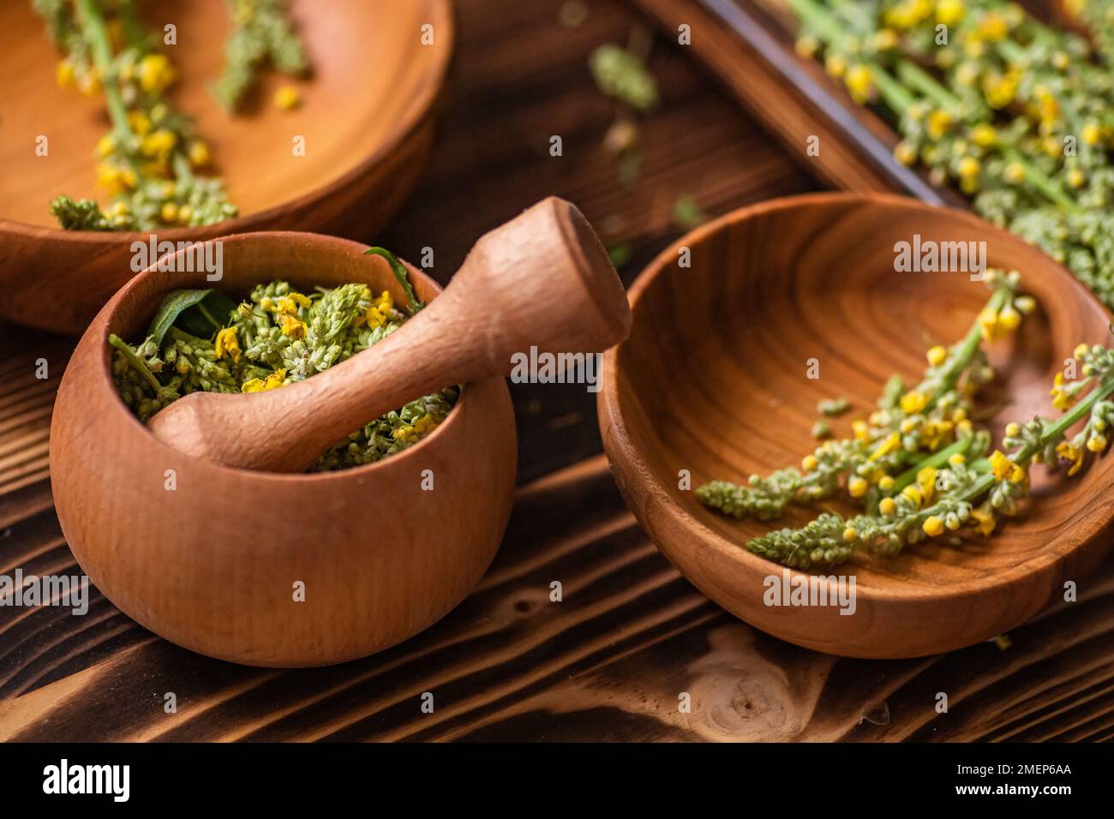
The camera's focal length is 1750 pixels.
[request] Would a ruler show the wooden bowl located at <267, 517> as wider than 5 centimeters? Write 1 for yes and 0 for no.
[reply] 1
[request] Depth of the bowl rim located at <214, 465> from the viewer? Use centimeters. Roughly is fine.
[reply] Estimated at 39 centimeters.
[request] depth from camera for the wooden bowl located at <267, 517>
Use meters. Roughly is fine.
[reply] I'd estimate 0.39 meters.
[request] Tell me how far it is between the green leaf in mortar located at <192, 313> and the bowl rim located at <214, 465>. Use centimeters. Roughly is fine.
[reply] They're about 6 centimeters apart.
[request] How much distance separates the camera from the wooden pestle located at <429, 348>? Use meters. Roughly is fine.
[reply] The camera is 0.41 meters from the wooden pestle located at <429, 348>.
